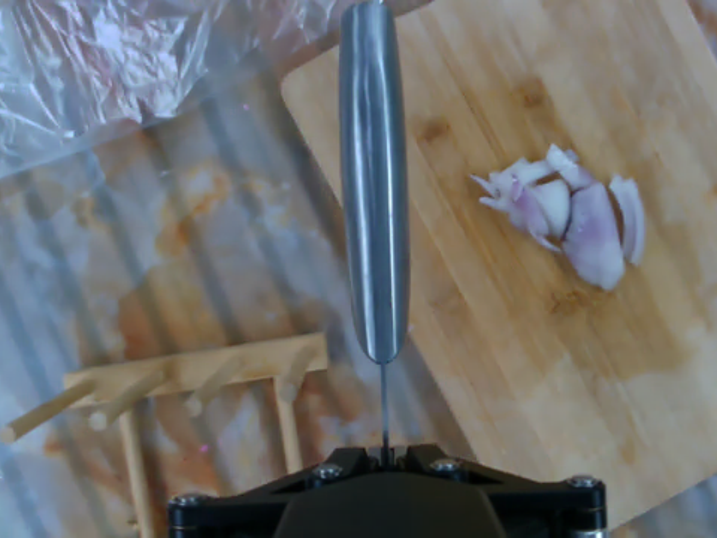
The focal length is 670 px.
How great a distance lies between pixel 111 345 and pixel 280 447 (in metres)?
0.122

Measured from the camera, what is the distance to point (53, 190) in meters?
0.423

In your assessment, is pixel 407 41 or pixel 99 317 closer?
pixel 407 41

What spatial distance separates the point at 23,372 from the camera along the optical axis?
0.430 metres

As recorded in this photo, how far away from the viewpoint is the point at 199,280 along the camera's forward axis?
42.4 centimetres

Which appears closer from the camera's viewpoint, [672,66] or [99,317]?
[672,66]

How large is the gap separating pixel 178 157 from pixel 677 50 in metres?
0.305

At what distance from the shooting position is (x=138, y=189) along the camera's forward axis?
42.2 cm

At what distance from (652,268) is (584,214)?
5.6 cm

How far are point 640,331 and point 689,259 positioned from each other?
0.171 ft

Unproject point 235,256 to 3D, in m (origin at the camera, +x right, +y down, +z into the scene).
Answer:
(-0.076, -0.008, 0.422)

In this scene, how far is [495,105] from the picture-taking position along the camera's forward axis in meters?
0.397

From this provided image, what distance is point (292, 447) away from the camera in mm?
419

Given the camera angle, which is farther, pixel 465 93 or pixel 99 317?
pixel 99 317

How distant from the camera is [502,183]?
1.270 ft

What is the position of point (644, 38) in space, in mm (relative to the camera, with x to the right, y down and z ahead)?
(168, -135, 392)

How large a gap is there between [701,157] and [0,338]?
44.0 cm

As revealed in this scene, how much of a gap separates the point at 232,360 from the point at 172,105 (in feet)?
0.513

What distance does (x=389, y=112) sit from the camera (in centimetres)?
15.7

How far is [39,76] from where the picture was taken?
0.415 m

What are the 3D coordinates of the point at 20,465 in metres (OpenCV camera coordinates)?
(-0.211, 0.123, 0.433)
